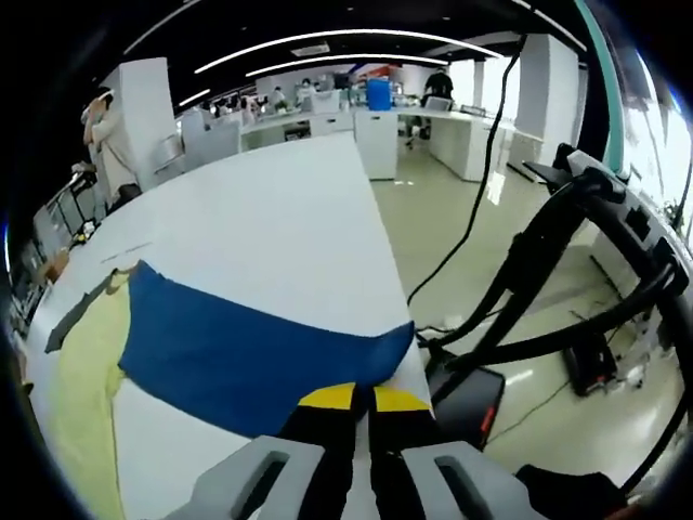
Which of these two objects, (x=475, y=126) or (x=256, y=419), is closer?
(x=256, y=419)

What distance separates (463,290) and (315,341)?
1189 mm

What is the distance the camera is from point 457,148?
2184mm

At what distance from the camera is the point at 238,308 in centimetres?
19.7

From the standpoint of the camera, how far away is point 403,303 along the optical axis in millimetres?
193

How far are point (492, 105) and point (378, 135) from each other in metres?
3.23

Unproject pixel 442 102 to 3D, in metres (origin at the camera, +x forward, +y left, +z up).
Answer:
(2.354, -1.179, 2.443)

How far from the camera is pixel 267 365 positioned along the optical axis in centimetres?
15.4

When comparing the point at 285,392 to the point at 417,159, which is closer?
the point at 285,392

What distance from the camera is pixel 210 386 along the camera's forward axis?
0.459 feet

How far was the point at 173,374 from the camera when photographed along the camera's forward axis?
0.472ft

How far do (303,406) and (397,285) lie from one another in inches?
5.76

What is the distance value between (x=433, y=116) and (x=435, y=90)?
5.003 ft

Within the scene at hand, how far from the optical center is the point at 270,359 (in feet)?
0.52

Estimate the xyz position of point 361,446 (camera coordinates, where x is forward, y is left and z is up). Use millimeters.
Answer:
(114, -2, -104)

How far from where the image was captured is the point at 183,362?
0.502 ft

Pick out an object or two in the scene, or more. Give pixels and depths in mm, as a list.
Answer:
- white table (260, 228): 297 mm
- blue sleeve (260, 352): 164 mm

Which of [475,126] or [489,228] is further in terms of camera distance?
[475,126]
